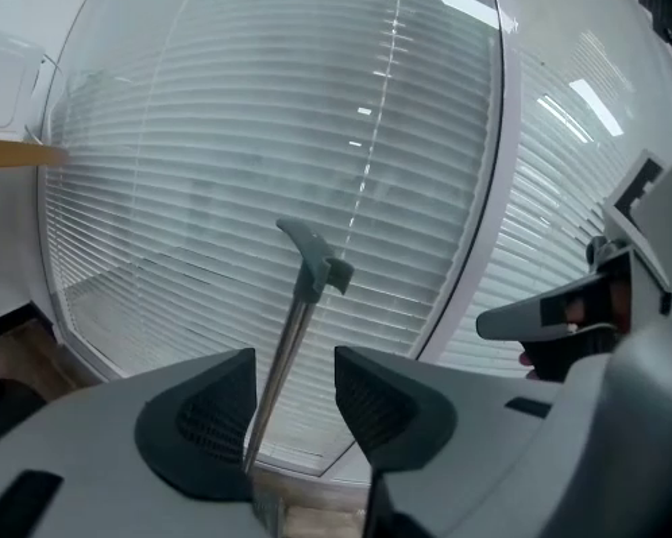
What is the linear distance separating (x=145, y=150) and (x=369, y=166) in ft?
1.159

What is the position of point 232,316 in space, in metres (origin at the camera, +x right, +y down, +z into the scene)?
(-0.164, 0.080, 0.301)

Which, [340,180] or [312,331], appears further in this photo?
[312,331]

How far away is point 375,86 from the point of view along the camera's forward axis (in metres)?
0.198

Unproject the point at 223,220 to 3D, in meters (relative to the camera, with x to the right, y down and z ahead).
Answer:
(-0.157, -0.067, 0.251)

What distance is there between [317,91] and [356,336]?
0.342 metres

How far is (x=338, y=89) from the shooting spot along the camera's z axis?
0.199m

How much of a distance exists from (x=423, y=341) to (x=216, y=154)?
1.319 feet

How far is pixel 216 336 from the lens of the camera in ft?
1.037

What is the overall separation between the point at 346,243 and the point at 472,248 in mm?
167

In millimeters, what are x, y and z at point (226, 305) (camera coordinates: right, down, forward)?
(-173, 62, 294)

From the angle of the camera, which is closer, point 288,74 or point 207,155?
point 288,74

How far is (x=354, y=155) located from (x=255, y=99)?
5.99 inches

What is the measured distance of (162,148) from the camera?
0.690 feet

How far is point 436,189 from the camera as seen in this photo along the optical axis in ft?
0.782

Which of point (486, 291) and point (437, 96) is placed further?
point (486, 291)

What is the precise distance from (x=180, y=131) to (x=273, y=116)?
0.149 meters

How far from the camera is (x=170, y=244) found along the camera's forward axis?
26.1 cm

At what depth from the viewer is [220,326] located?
30.9 centimetres

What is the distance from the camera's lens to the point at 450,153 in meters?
0.224

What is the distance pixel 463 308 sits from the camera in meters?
0.281
